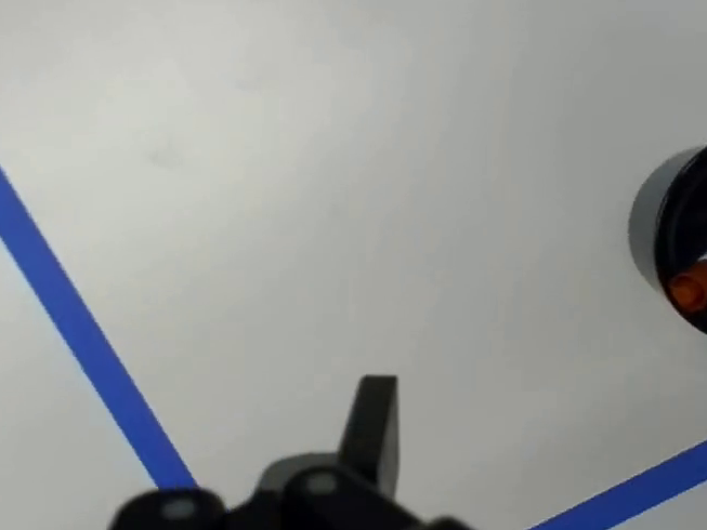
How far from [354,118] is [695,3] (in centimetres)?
20.2

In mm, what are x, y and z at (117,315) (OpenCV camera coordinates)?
(-142, 32, 507)

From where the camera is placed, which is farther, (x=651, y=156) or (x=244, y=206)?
(x=244, y=206)

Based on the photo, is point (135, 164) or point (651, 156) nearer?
point (651, 156)

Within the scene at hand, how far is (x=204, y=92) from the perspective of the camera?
0.48m

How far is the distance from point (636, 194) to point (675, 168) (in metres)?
0.03

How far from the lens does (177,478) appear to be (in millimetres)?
514

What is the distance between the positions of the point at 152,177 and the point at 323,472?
402 millimetres

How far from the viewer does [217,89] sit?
0.48 meters

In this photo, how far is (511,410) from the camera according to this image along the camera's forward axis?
47.5 cm

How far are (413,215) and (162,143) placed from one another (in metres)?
0.15

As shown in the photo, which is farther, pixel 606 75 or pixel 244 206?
pixel 244 206

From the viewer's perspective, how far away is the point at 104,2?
486 mm

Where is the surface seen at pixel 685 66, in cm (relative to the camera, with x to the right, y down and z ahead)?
(18.8, -11.3, 43.8)

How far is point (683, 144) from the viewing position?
44.2 centimetres

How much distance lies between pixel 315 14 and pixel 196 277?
16.9 centimetres

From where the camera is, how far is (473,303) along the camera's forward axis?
472mm

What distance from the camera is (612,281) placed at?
457 mm

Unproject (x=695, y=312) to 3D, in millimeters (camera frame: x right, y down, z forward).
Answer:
(166, 22, 368)

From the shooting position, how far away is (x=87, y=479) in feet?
1.72

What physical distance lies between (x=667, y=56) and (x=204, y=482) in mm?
380
